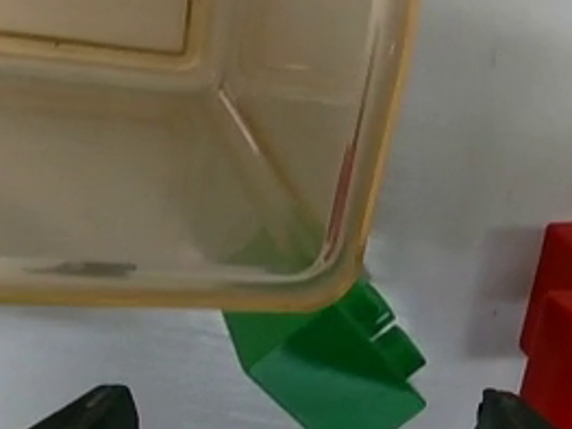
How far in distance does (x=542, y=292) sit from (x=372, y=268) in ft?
0.128

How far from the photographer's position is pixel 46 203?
0.332ft

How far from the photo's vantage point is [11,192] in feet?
0.335

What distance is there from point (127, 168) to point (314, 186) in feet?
0.089

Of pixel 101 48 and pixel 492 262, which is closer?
pixel 101 48

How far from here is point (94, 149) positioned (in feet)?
0.392

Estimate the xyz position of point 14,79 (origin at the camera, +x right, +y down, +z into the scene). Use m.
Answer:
(-0.043, -0.021, 0.140)

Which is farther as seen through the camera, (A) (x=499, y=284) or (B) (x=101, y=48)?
(A) (x=499, y=284)

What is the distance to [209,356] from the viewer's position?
0.172 meters

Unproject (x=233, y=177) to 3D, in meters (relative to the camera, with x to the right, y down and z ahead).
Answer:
(-0.007, -0.005, 0.116)

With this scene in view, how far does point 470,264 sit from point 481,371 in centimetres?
2.9

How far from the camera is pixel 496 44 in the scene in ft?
0.523

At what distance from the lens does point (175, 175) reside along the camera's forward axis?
0.115 m

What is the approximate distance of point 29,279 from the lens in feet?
0.280

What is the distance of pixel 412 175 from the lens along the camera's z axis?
166 mm

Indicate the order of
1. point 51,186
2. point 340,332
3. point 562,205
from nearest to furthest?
point 51,186, point 340,332, point 562,205

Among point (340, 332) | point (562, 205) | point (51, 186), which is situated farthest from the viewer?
point (562, 205)

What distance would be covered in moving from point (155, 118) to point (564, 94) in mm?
81

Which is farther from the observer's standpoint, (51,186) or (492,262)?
(492,262)

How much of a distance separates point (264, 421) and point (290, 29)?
0.087m

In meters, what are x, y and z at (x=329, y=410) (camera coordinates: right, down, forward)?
(0.008, 0.034, 0.146)

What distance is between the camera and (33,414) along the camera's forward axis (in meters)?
0.168

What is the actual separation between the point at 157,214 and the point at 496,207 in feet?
0.303
